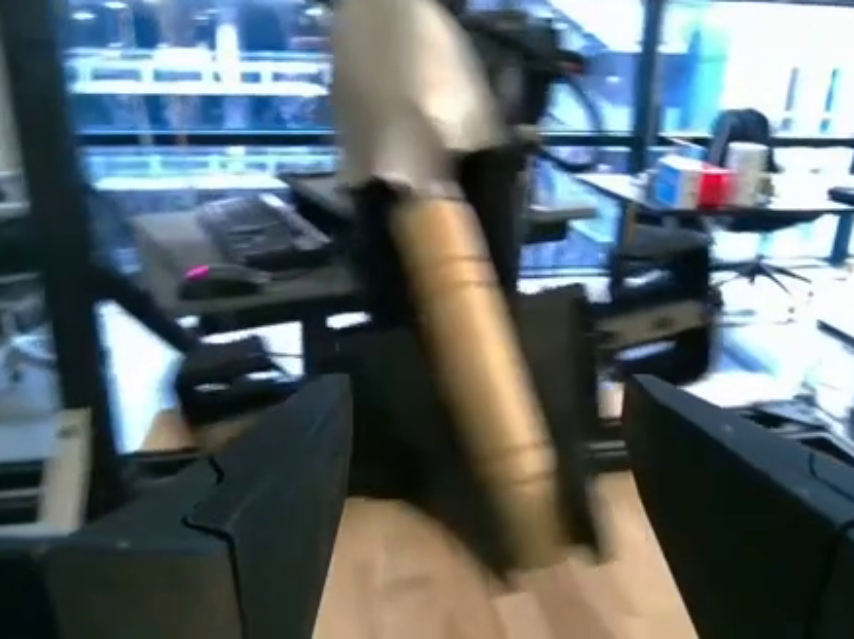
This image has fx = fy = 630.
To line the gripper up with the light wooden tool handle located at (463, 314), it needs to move 0.005 m left.
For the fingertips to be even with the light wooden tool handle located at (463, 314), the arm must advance 0.047 m.
